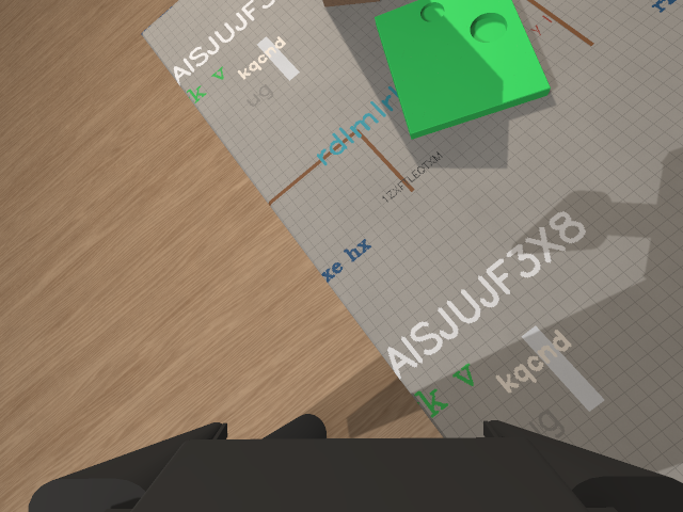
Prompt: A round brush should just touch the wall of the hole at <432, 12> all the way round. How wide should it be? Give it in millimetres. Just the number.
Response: 19

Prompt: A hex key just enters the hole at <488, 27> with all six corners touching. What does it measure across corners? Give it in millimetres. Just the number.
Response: 27

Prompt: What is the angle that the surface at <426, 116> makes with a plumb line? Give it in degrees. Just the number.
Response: 90

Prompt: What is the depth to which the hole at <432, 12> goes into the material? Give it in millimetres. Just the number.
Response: 3

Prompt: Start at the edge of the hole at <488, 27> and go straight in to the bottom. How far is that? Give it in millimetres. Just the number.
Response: 5

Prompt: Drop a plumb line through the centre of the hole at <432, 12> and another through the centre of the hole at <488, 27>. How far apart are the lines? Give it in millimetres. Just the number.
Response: 47

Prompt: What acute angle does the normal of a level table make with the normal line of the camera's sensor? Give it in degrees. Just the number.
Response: 18

